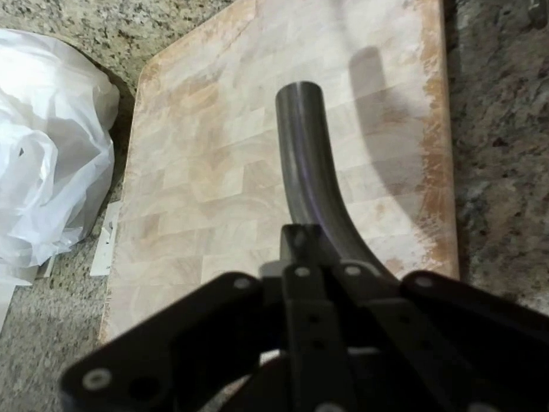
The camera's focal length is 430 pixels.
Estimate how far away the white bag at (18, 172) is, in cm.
57.3
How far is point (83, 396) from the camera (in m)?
0.081
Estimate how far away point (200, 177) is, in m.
0.416
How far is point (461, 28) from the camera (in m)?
0.332
